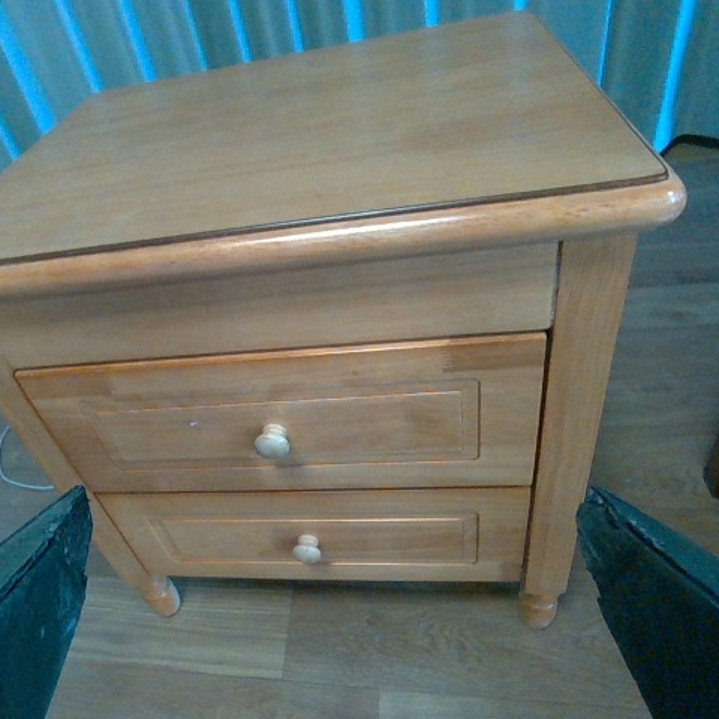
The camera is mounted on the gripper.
<question>would 0.63 m of forward travel leave the gripper short of the round pale knob seen at (270,442)</question>
<answer>nope</answer>
<question>How far left or right of the fingertips is the round pale knob seen at (270,442) (metres)?</question>
<answer>Roughly 0.011 m to the left for the round pale knob seen at (270,442).</answer>
